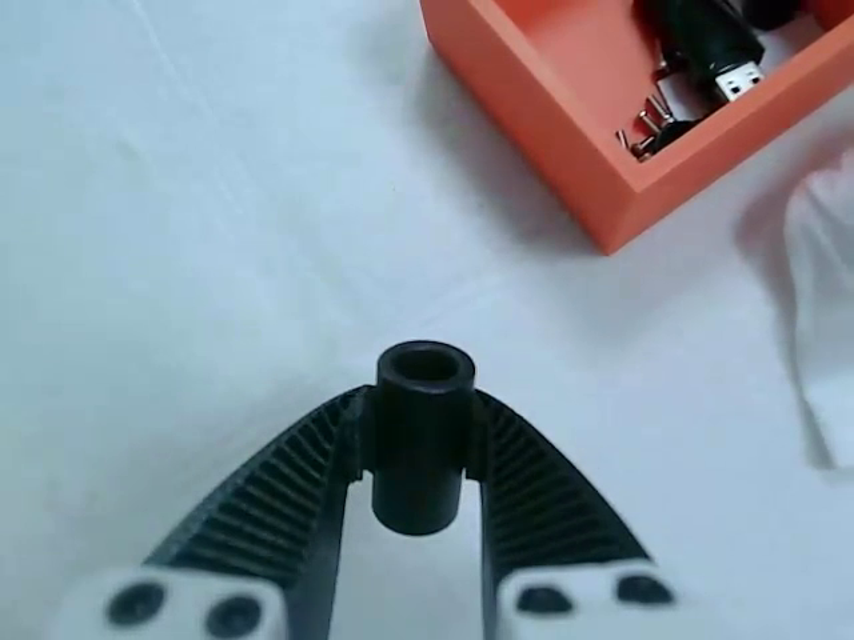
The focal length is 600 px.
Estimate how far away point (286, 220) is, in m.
0.210
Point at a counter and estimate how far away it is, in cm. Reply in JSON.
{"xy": [202, 199], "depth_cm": 21.6}
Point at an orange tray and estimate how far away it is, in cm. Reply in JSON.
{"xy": [529, 122], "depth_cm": 17.8}
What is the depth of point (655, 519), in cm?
17.3
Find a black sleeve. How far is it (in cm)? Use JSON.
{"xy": [423, 400], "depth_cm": 11.8}
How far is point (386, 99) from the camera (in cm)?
21.3
